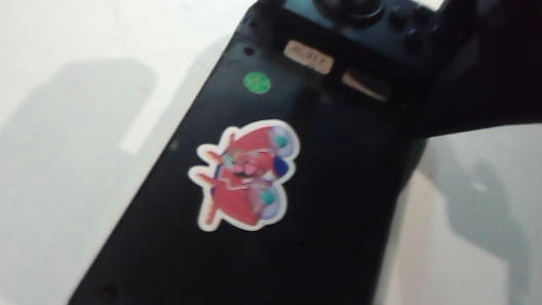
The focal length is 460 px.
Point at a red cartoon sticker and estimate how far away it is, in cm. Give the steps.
Location: (250, 162)
Edges: (189, 175), (291, 175)
Span in pixels = 291 − 189 = 102 px
Real span ≈ 3.5 cm
Distance from the camera = focal length × real span / span in pixels = 460 × 3.5 / 102 = 15.8 cm
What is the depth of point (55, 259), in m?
0.154
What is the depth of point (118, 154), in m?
0.176
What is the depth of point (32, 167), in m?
0.164
